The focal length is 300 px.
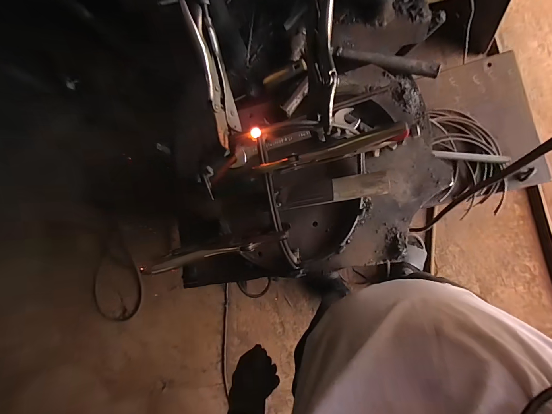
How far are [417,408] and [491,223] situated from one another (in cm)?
114.8

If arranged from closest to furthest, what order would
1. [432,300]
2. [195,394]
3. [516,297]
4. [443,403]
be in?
[443,403] → [432,300] → [516,297] → [195,394]

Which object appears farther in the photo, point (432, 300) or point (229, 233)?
point (229, 233)

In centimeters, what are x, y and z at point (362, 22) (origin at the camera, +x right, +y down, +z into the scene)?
(14.8, -31.5, 50.5)

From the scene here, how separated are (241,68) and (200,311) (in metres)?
1.080

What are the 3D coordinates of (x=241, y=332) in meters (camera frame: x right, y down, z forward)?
(-0.146, 0.530, 1.247)

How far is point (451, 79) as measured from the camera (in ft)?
2.342

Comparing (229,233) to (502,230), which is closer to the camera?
(229,233)

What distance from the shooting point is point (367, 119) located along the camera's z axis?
1.439ft

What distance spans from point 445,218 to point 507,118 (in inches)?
21.24

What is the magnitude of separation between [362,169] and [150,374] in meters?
1.320

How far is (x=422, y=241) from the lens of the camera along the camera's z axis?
1.132 meters

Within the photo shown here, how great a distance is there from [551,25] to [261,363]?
1.550 meters

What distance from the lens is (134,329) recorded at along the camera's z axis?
1.308 meters

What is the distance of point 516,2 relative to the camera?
1.118m

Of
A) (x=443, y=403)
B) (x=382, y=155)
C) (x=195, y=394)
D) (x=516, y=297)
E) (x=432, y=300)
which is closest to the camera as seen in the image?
(x=443, y=403)

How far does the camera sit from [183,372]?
125.6 cm

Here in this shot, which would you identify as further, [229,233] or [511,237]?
[511,237]

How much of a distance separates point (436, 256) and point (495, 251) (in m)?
0.205

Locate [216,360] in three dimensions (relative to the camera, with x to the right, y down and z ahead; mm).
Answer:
(-251, 646, 1248)

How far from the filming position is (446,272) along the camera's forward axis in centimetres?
113.4

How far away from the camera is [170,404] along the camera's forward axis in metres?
1.249

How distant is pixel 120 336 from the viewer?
1315mm
